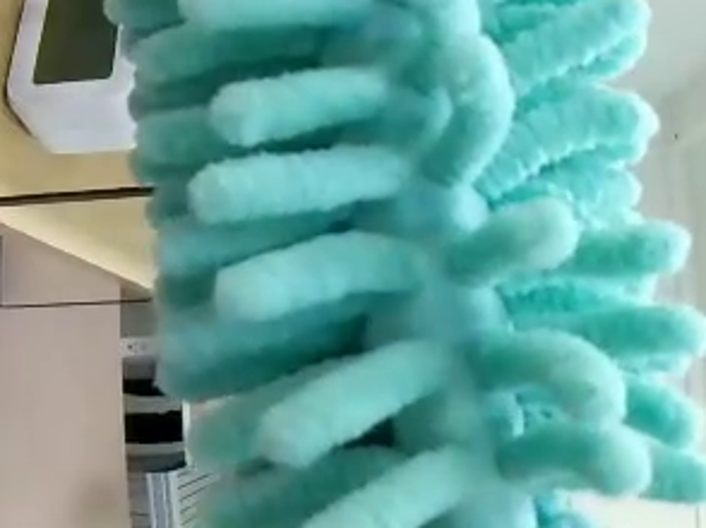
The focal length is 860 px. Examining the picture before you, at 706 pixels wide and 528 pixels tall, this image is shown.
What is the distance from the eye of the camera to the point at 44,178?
435mm

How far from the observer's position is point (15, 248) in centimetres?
79.4

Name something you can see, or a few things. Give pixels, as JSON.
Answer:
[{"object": "duster", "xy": [399, 207]}]

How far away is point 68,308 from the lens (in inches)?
36.76

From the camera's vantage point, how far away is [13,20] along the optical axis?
1.289 feet

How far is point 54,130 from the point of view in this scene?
1.345 feet

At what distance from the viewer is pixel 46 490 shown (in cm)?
80.9
